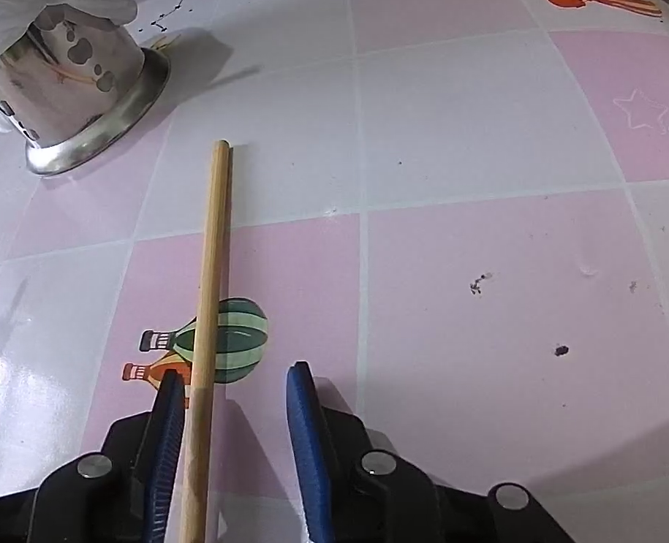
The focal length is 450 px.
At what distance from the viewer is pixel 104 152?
224 millimetres

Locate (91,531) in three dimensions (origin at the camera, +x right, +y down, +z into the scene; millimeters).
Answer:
(-35, 41, 54)

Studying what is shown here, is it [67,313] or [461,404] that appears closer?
[461,404]

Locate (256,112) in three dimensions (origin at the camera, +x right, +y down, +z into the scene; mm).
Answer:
(-34, -75, 202)

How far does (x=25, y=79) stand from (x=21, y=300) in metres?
0.120

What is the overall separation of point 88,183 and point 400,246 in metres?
0.171

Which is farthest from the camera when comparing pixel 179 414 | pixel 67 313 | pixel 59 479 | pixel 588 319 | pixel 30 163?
pixel 30 163

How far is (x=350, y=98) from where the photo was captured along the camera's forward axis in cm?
19.1

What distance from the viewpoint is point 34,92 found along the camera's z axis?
190mm

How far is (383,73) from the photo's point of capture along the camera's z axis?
0.639ft

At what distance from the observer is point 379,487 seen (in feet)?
0.244

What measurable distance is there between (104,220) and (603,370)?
21.0 centimetres

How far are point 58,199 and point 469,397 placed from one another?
22.7cm

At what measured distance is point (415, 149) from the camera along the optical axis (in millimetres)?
166

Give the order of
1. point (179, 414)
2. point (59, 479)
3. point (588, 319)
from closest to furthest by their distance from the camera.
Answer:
point (59, 479) → point (179, 414) → point (588, 319)

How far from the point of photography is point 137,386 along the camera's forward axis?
142 millimetres

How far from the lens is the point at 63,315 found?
168 mm

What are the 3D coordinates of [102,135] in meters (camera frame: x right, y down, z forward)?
(-0.128, -0.079, 0.222)

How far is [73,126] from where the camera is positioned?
0.708 feet

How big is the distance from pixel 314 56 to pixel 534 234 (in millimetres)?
146

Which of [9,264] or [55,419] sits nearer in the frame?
[55,419]

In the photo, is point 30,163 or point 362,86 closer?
point 362,86

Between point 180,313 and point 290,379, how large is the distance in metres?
0.061
